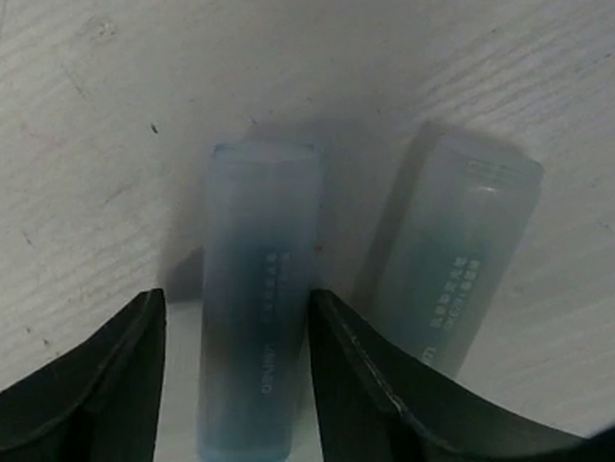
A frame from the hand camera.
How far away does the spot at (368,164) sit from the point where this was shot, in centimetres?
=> 13.8 centimetres.
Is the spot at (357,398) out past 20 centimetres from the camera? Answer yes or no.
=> No.
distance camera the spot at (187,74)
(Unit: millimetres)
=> 131 millimetres.
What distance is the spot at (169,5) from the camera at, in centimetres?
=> 12.5 centimetres.
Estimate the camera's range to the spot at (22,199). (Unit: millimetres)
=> 143 millimetres.
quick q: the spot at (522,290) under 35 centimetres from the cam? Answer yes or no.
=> Yes.
